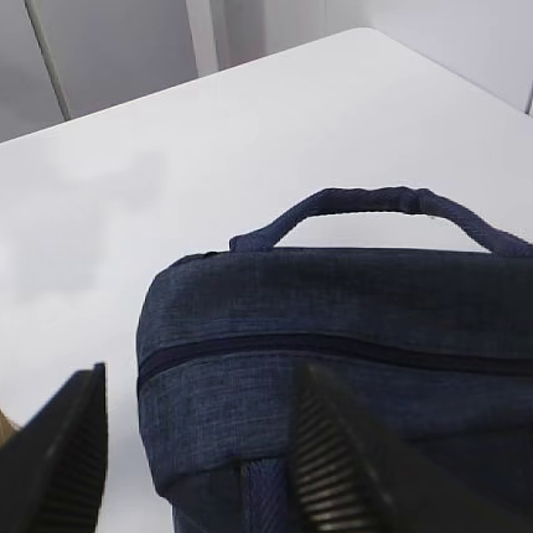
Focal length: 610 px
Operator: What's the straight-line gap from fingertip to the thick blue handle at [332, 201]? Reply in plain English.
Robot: Approximately 257 millimeters.
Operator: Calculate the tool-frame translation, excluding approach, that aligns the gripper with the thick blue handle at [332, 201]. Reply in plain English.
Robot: It's 85 millimeters right and 35 millimeters down.
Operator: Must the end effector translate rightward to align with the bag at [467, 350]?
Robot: yes
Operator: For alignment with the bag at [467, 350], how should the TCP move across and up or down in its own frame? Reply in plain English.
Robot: Go 114 millimeters right and 60 millimeters down.
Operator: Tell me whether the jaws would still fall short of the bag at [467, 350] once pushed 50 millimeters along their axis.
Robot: yes
